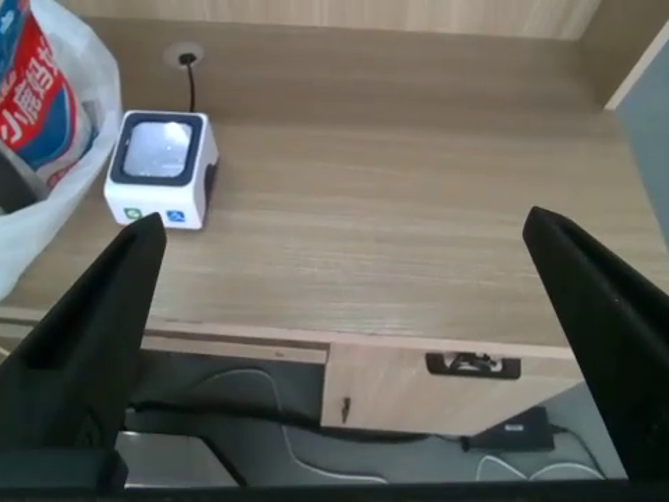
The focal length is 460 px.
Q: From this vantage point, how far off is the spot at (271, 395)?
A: About 104.7 cm
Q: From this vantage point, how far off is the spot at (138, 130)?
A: About 46.3 cm
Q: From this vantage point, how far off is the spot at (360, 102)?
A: About 59.1 cm
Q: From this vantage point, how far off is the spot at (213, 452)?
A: About 96.0 cm
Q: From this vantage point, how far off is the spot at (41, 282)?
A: About 44.0 cm
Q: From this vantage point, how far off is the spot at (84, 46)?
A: About 50.6 cm
